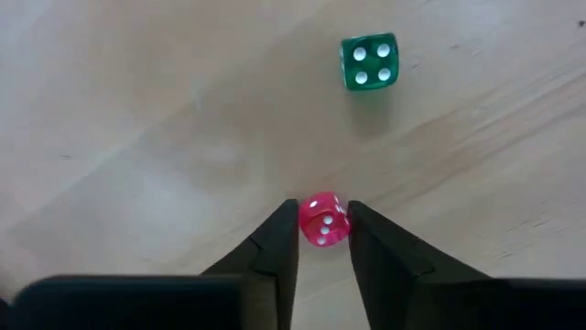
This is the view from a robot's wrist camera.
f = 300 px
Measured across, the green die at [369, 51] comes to 1.4 centimeters.
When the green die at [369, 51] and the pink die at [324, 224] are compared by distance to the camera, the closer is the green die.
